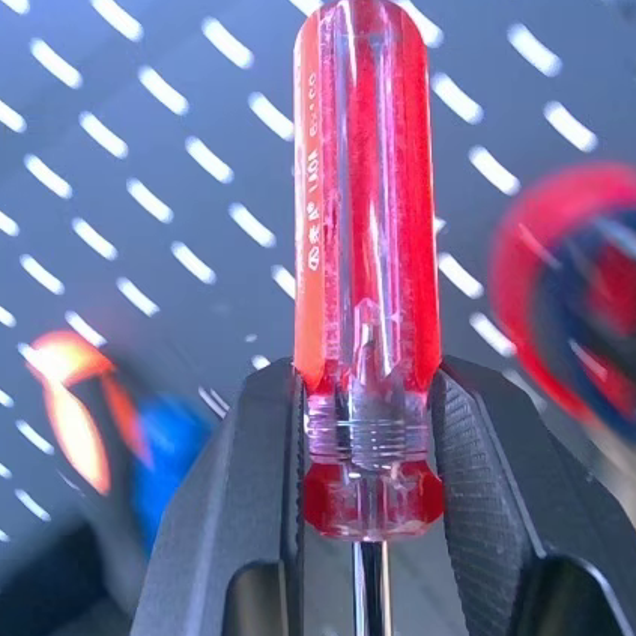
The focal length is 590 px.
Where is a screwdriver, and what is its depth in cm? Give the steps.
Location: (367, 360)
Opposite edges: (295, 339), (439, 337)
Size in the image = √((439 - 295)² + (339 - 337)²) = 144 px
True size ≈ 2.3 cm
Distance from the camera = focal length × true size / size in the image = 590 × 2.3 / 144 = 9.4 cm
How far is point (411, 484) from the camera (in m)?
0.09
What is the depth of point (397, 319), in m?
0.09
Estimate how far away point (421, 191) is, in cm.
9.5
